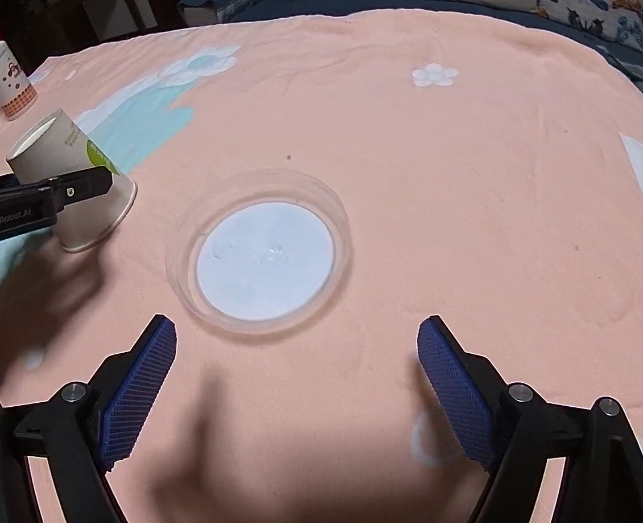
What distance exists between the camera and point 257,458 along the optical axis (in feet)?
0.430

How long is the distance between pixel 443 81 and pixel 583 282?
19.4 centimetres

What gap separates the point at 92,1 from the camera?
1.857 m

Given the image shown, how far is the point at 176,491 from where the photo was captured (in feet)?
0.405

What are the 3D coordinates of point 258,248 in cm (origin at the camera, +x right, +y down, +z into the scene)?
(-3.4, -0.7, 18.7)

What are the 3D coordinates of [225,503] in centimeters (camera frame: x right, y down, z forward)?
(-3.8, 10.5, 12.0)

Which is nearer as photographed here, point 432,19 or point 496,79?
point 496,79

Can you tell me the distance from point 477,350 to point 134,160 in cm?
27.7

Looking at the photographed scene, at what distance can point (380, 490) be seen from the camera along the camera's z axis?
0.390 feet

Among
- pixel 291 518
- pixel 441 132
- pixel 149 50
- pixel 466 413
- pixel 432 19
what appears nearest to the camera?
pixel 466 413

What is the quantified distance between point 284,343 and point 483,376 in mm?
95

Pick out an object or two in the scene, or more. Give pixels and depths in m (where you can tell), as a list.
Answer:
- cup (58, 154): 0.161 m
- round clear plastic lid (263, 250)

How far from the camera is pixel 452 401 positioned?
93mm

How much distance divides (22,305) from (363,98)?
0.307 metres

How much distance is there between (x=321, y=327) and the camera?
0.160 m

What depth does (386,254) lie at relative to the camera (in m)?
0.176

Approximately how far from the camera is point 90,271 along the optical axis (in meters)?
0.196

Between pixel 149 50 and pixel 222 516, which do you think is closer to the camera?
pixel 222 516
